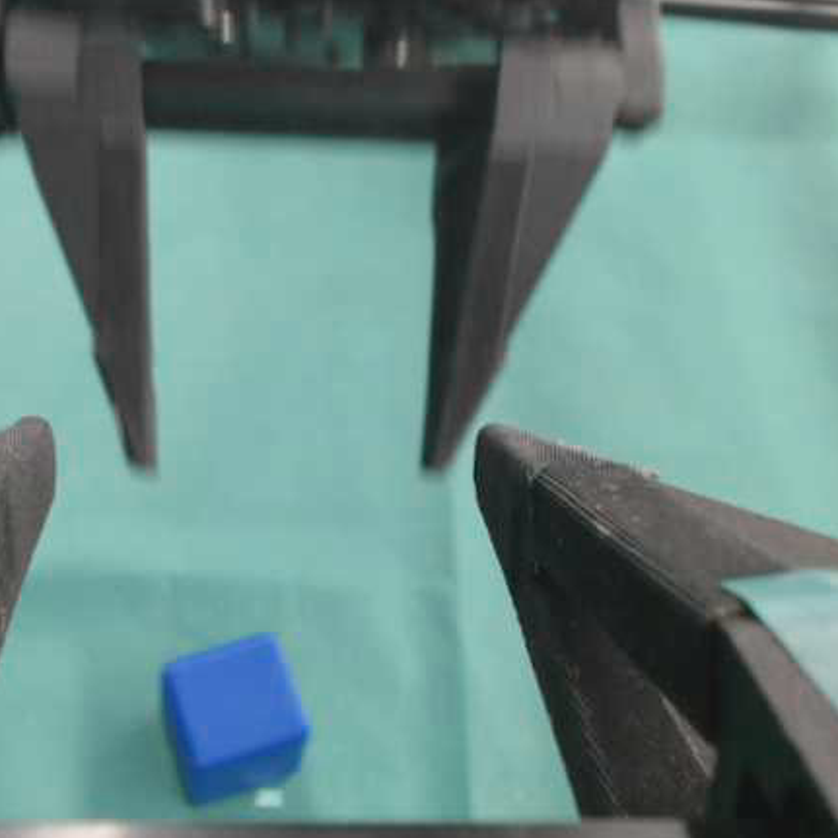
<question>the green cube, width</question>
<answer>I can't see the green cube here.</answer>
<question>Point to a blue cube, then give the depth in centimeters.</question>
<answer>(234, 716), 39.7 cm</answer>
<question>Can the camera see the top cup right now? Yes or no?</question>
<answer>No</answer>
